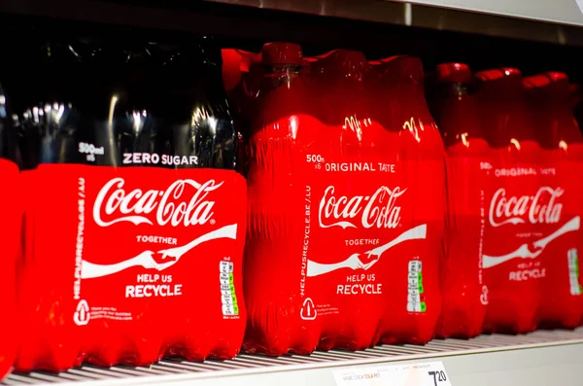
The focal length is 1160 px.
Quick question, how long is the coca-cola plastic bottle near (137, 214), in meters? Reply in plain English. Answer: 0.223 metres, roughly.
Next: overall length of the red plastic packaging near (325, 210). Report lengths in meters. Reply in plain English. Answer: It measures roughly 0.222 metres.
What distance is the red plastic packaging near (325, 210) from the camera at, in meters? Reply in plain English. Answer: 0.885 metres from the camera.
